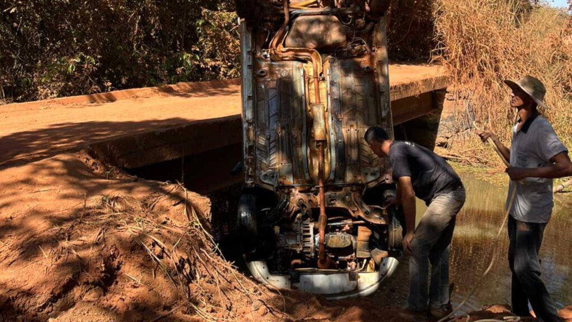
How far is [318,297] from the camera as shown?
5.41 m

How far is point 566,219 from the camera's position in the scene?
10039mm

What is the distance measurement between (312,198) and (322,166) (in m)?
0.39

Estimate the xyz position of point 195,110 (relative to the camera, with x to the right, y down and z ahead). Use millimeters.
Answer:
(-1531, -853, 9445)

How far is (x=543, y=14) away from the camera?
55.8 ft

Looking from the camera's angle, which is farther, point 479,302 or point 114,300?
point 479,302

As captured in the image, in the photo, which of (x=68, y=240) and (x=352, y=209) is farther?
(x=352, y=209)

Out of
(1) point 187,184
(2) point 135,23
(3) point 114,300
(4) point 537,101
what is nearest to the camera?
(3) point 114,300

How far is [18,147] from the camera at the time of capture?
21.0 feet

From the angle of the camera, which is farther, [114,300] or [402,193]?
[402,193]

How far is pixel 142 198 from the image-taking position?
14.8 feet

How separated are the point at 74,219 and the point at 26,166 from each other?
1.41m

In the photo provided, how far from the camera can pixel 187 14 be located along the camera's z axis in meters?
15.6

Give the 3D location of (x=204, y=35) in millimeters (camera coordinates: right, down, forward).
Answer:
(-2215, -3418, 15266)

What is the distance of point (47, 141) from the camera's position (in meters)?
6.72

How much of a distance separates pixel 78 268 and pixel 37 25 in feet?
36.9

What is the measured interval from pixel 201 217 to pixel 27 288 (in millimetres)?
1732

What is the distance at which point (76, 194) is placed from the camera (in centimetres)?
442

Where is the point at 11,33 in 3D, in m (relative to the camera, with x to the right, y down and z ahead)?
(-6.21, -2.87, 12.66)

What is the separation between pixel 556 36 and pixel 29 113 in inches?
508

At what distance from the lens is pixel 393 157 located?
4.52 m

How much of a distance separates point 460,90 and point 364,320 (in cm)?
1176

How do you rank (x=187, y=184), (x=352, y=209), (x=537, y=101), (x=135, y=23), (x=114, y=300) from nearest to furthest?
1. (x=114, y=300)
2. (x=537, y=101)
3. (x=352, y=209)
4. (x=187, y=184)
5. (x=135, y=23)
